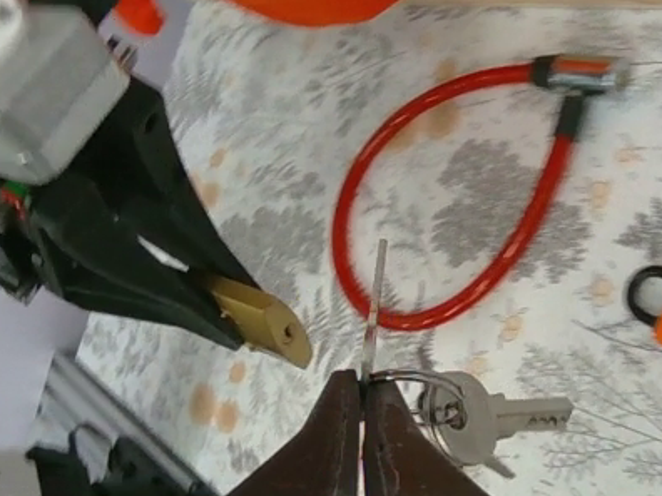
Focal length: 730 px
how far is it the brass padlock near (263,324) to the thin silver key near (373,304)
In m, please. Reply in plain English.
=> Somewhere around 0.212 m.
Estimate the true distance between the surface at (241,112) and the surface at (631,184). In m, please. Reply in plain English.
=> Close to 0.409 m.
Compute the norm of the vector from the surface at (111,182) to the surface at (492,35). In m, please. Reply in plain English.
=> Roughly 0.327 m in a straight line.
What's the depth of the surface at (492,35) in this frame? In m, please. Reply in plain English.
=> It's about 0.514 m away.
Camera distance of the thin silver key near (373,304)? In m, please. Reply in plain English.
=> Approximately 0.514 m.
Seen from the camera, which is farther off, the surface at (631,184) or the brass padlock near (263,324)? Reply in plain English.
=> I think the surface at (631,184).
